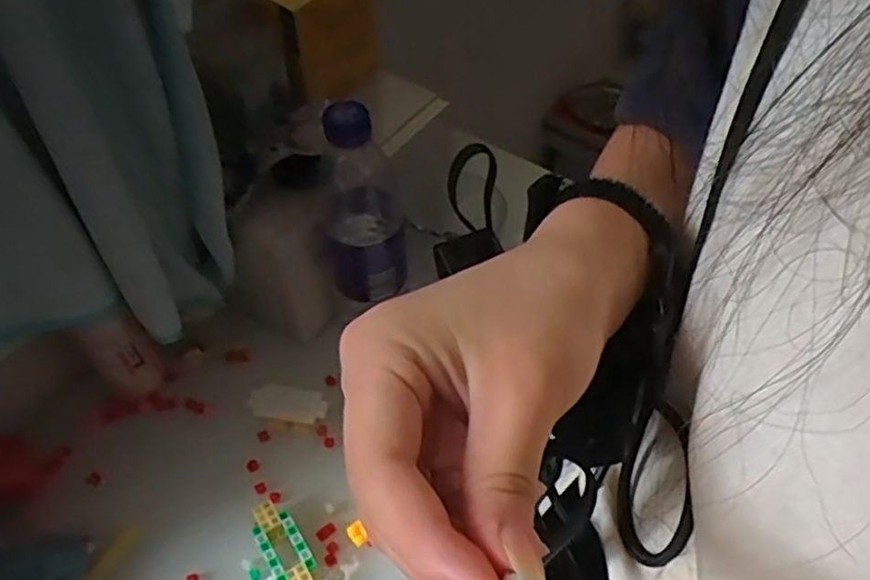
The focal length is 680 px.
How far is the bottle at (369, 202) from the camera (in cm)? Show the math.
Endpoints: (356, 100), (370, 305)
Real size ≈ 15.4 cm
Apparent size = sqrt((370 - 356)^2 + (305 - 100)^2) = 205 px
Distance from the camera = focal length * real size / apparent size = 680 * 15.4 / 205 = 51.1 cm
